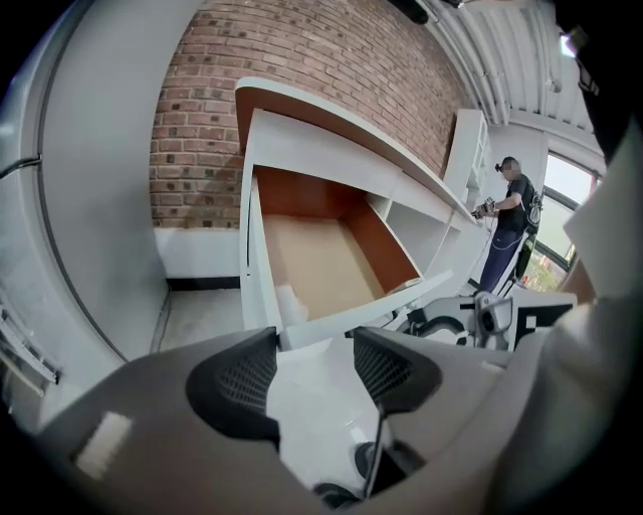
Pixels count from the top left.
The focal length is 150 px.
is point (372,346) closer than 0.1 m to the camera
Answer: yep
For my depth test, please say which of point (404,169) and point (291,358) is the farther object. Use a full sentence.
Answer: Of the two, point (404,169) and point (291,358), the farther is point (291,358).
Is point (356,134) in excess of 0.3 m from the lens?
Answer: nope
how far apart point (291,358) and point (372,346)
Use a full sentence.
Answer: The vector from point (291,358) to point (372,346) has a length of 0.604 m.
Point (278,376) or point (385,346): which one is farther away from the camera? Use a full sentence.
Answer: Measured from the camera, the farther of point (278,376) and point (385,346) is point (278,376).
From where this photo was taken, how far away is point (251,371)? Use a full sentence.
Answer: The camera depth at point (251,371) is 0.066 m.
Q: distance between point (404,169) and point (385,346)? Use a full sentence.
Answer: The estimated distance from point (385,346) to point (404,169) is 0.377 m.
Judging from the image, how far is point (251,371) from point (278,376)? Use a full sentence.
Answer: The straight-line distance between point (251,371) and point (278,376) is 0.577 m.
